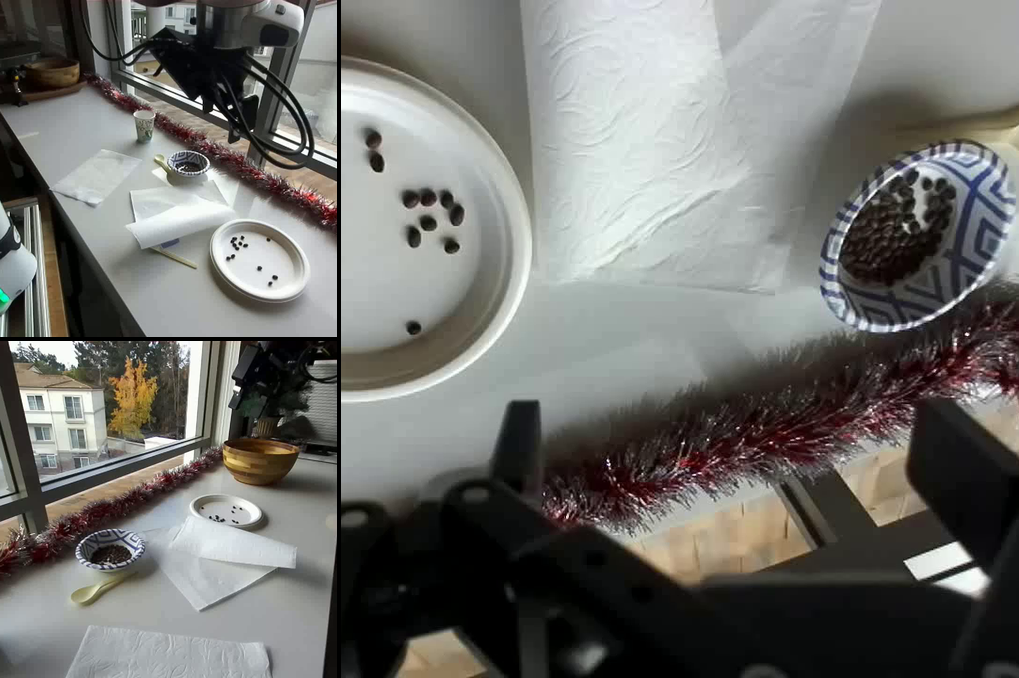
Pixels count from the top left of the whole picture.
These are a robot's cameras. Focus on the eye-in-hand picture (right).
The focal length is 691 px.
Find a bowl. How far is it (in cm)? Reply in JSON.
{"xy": [984, 203], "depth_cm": 49.8}
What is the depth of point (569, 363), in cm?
52.4
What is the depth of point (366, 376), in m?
0.474
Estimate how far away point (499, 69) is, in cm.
39.6
